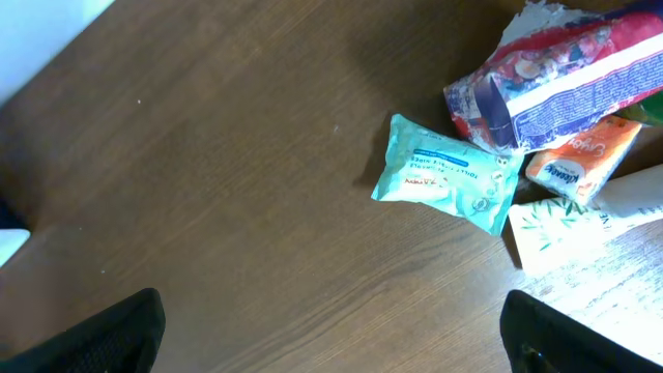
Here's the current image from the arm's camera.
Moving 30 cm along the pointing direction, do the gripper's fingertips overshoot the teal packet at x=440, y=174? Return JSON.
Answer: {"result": true}
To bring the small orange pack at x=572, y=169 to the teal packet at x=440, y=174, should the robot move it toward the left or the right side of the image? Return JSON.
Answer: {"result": "left"}
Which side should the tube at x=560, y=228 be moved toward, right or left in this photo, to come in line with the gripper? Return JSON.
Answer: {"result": "left"}
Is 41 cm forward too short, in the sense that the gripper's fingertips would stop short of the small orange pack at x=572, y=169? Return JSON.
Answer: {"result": false}
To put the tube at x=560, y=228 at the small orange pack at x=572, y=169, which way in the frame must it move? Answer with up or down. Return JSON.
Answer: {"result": "up"}
